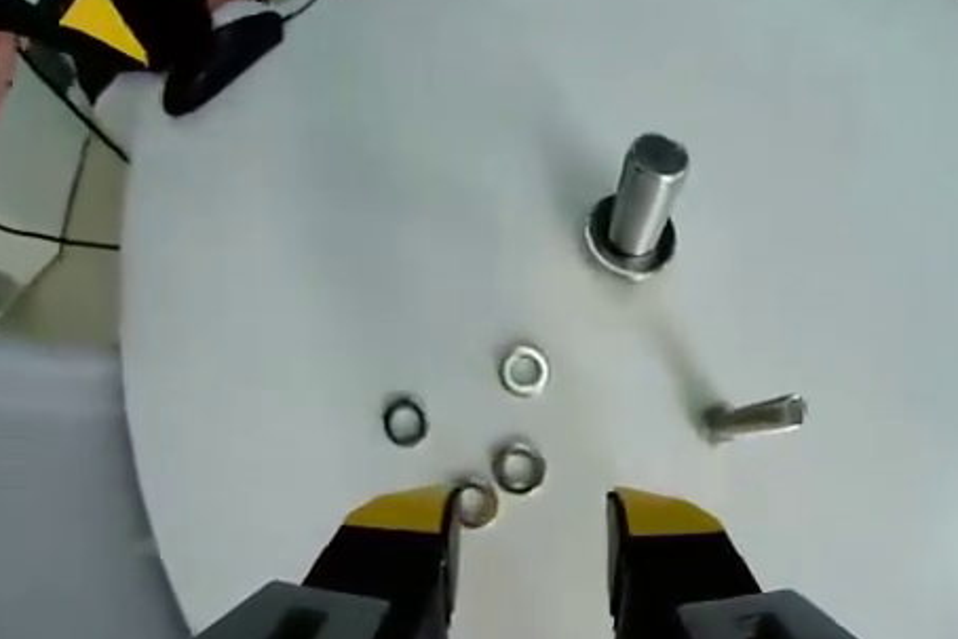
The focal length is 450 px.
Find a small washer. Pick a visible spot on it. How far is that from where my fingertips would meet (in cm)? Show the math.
Where the fingertips would meet: at (527, 503), depth ≈ 12.5 cm
Small washer: at (520, 467), depth ≈ 15.6 cm
Ahead = object depth - fingertip depth = 15.6 - 12.5 = 3.1 cm
Right of the fingertips ≈ -0.2 cm
Down from the fingertips ≈ 0.0 cm
Straight-line distance = sqrt(ahead^2 + right^2 + down^2) = sqrt(3.1^2 + (-0.2)^2 + 0.0^2) = 3.1 cm
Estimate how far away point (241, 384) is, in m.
0.174
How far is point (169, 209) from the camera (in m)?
0.215
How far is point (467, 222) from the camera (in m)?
0.192
